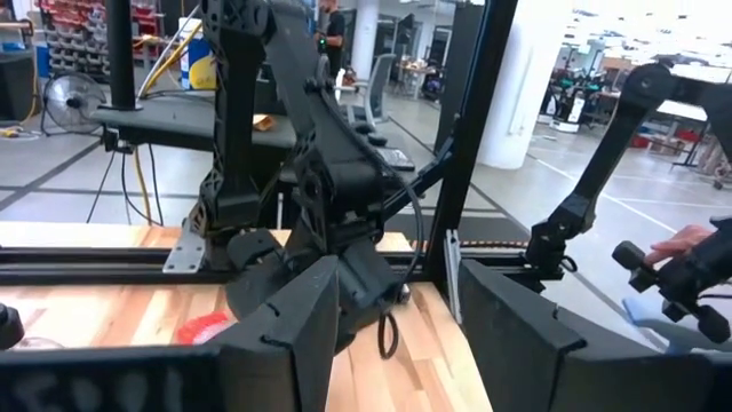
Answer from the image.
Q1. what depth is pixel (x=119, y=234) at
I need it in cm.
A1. The depth is 65.0 cm.

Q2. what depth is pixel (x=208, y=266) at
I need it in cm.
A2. The depth is 57.3 cm.

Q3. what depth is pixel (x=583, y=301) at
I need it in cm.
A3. The depth is 216.7 cm.

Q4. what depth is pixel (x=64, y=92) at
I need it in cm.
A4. The depth is 314.3 cm.

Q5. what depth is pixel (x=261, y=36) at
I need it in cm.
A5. The depth is 36.6 cm.

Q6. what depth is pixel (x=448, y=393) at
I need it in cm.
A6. The depth is 45.4 cm.

